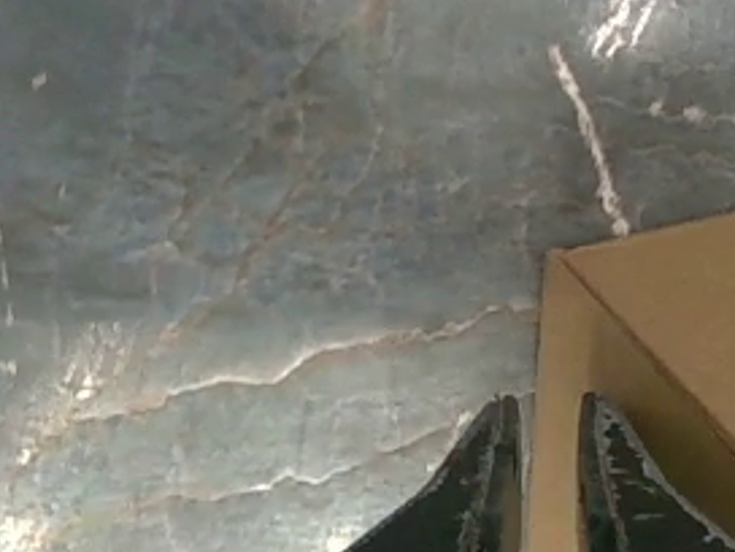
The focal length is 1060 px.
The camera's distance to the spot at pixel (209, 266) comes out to 14.0cm.
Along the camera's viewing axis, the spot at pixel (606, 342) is 14.5cm out.
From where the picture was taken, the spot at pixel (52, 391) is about 14.3cm away.
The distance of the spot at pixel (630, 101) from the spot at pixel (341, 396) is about 6.0cm.
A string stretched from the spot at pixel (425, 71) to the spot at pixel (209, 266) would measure 3.7cm.
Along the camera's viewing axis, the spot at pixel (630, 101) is 14.8cm out.
